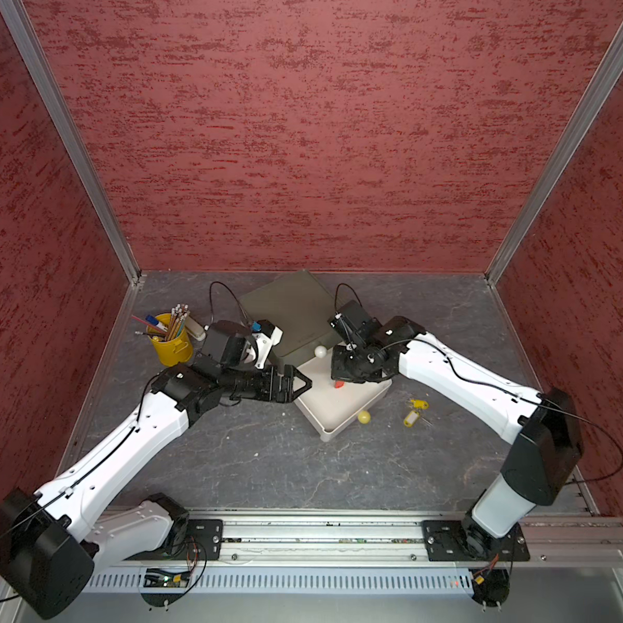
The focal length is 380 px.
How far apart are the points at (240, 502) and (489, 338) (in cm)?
80.3
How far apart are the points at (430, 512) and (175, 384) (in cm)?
62.3
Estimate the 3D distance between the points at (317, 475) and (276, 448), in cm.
11.0
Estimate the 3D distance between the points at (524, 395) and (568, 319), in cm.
61.2
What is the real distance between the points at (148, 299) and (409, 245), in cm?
83.4
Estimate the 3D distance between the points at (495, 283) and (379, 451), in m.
0.75
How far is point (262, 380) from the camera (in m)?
0.67
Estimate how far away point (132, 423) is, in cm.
48.5
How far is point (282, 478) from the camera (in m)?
0.83
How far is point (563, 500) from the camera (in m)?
0.82
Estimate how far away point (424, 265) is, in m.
1.25
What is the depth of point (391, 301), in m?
1.16
